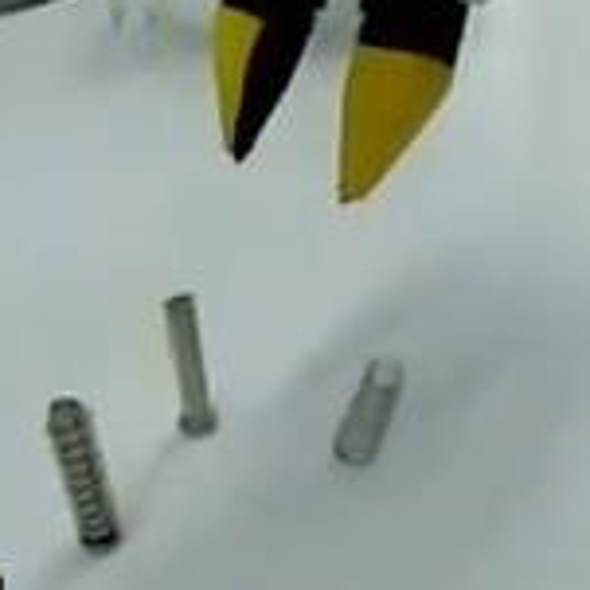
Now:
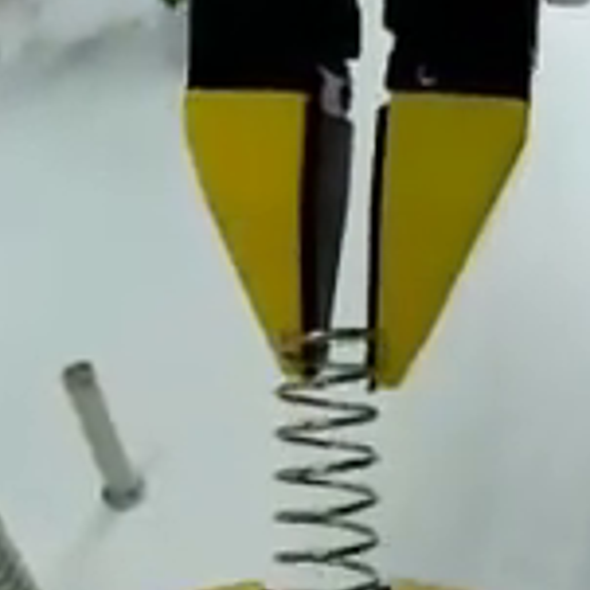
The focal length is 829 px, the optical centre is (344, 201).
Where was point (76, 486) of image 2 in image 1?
[158, 407]
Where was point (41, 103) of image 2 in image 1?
[159, 74]
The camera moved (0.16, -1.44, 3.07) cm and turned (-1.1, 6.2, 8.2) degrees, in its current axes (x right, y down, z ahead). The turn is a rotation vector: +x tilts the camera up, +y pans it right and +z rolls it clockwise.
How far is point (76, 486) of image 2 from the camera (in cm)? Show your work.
Same point in image 1: (158, 407)
Lens distortion: too large to triangulate
Depth by eye ~ 28.9 cm
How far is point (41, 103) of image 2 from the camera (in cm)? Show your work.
Same point in image 1: (159, 74)
Lens distortion: too large to triangulate
Depth by eye ~ 77.1 cm
